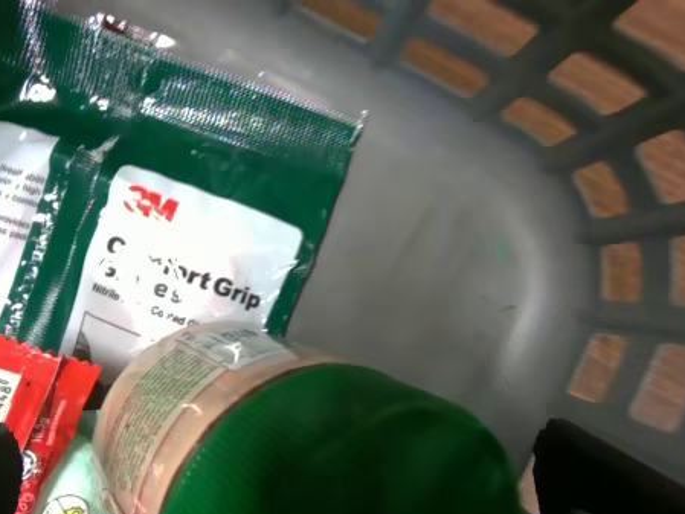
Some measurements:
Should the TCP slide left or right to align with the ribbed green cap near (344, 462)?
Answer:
Right.
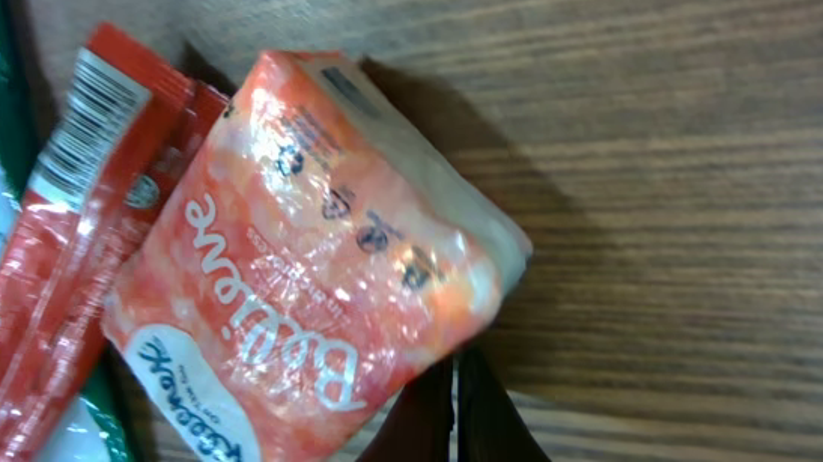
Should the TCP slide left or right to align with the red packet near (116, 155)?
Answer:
Left.
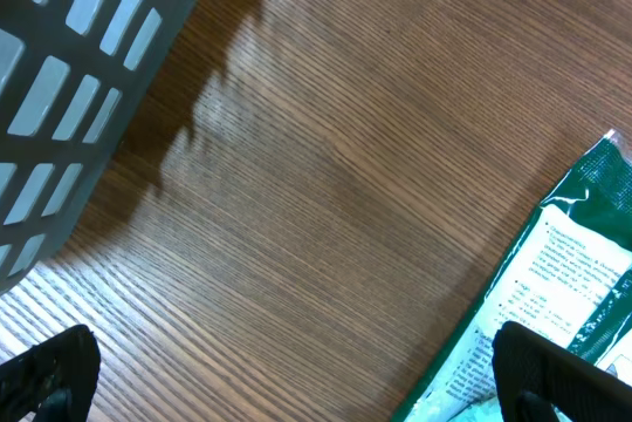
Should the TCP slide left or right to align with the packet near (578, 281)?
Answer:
Right.
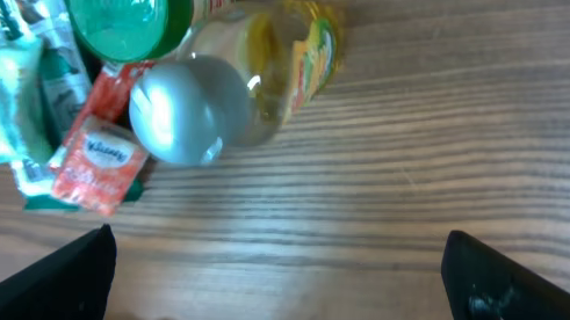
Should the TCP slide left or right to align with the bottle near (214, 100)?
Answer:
Left.
